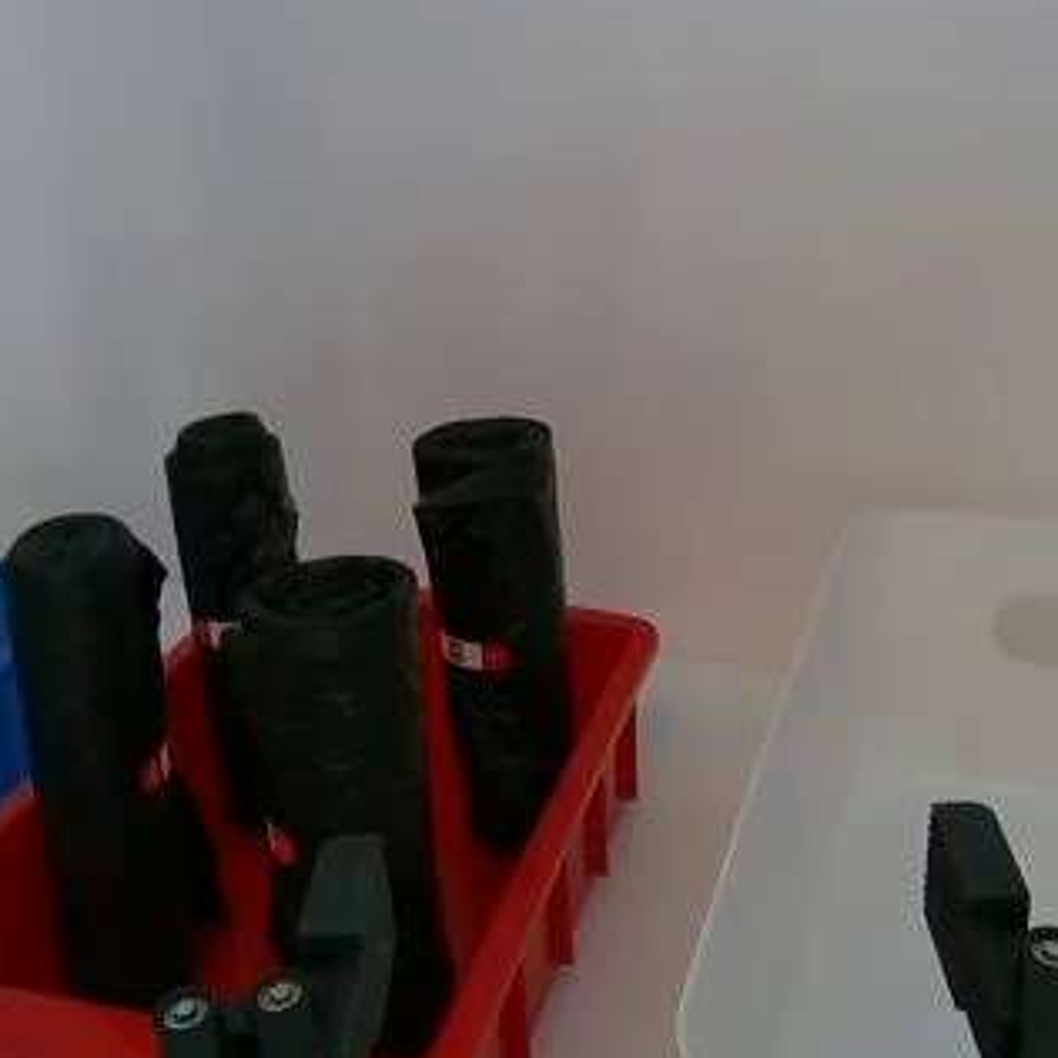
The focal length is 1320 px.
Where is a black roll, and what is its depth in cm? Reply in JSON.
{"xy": [487, 473], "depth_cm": 42.7}
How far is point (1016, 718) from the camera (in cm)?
50.9
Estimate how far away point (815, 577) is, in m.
0.60
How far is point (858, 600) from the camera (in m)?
0.49
